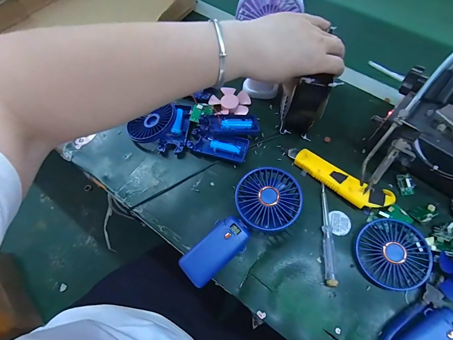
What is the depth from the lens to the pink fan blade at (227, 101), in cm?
47.1
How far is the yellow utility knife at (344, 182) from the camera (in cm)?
39.0
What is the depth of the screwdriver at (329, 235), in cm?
36.2
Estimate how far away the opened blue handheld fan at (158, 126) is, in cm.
44.1
